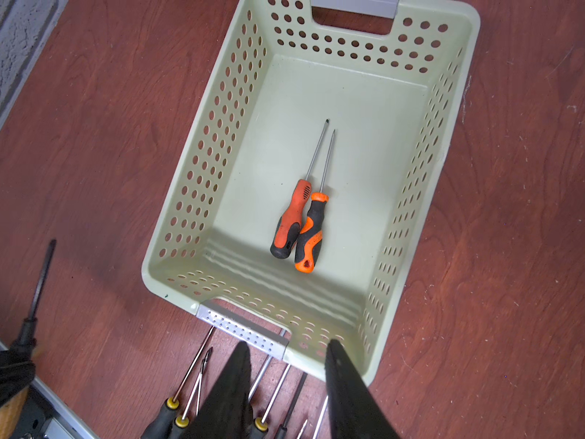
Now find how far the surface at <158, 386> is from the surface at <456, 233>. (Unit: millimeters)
approx. 375 mm
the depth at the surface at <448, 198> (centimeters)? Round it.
approx. 26 cm
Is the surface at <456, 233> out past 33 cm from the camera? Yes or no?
no
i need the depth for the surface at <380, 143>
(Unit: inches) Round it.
approx. 11 in
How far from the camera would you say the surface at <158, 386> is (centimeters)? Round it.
approx. 30 cm
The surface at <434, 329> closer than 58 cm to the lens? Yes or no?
yes
